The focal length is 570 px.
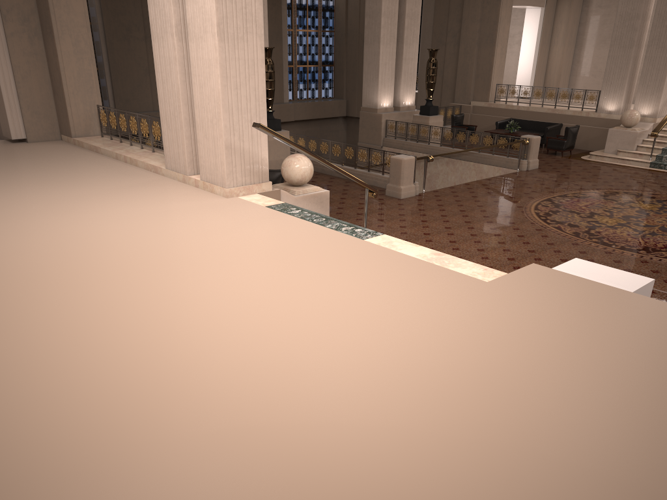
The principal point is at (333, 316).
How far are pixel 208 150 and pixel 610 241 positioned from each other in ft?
21.5

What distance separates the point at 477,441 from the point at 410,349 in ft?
3.38

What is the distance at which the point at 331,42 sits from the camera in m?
24.7

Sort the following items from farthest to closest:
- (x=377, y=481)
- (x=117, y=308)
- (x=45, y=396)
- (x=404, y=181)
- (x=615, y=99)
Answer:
(x=615, y=99), (x=404, y=181), (x=117, y=308), (x=45, y=396), (x=377, y=481)

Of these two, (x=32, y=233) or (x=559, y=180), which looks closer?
(x=32, y=233)

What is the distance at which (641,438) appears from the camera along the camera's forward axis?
3070 mm

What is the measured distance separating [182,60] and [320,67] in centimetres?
1847

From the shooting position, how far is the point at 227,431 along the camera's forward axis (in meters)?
3.07

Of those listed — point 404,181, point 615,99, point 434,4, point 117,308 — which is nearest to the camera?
point 117,308

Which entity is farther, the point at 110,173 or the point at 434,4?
the point at 434,4

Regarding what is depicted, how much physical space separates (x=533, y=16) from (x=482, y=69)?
4221 mm

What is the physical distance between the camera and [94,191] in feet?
26.1

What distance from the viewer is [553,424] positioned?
3.18m

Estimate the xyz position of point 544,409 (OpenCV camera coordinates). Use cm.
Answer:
(121, 54, 331)

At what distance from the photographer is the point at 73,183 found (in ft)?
27.5

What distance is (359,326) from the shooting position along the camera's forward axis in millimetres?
4249

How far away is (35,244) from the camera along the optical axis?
5.86m

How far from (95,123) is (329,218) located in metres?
7.38

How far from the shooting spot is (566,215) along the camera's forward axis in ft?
35.5

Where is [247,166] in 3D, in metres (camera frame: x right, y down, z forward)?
(-1.16, -2.03, 7.78)

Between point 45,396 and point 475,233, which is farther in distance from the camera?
point 475,233

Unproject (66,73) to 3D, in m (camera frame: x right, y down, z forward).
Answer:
(-5.16, -4.68, 11.08)

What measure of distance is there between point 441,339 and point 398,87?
16.0 metres
